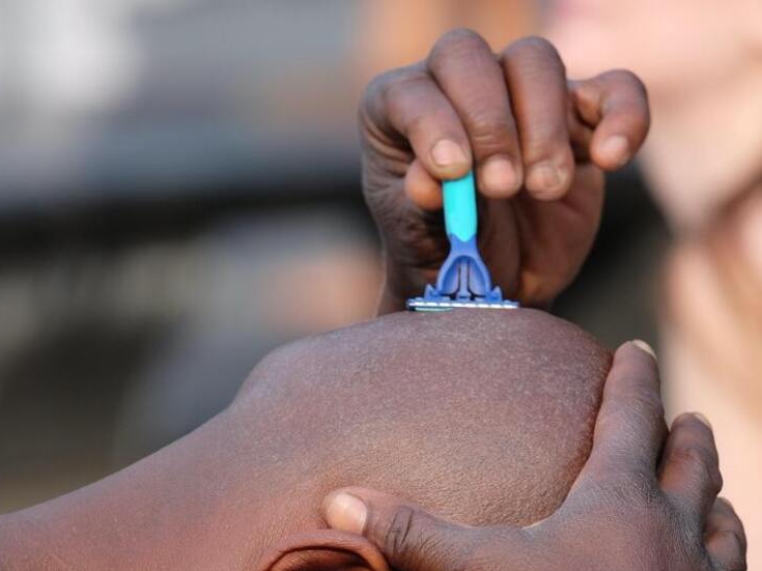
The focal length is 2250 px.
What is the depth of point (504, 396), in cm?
79.5
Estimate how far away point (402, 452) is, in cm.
78.2
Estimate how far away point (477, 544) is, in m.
0.751
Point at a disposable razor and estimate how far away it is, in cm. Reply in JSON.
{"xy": [461, 258], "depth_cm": 89.0}
